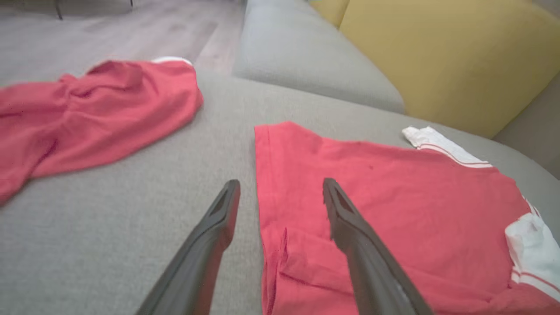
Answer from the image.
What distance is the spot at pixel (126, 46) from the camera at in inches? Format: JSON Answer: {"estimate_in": 48.3}
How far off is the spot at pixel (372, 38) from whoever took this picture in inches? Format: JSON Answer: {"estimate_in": 39.8}
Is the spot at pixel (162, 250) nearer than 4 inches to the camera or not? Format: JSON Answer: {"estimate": false}
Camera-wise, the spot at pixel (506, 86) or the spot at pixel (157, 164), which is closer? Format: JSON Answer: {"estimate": "spot at pixel (157, 164)"}
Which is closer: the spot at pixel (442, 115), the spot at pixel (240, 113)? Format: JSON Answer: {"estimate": "spot at pixel (240, 113)"}
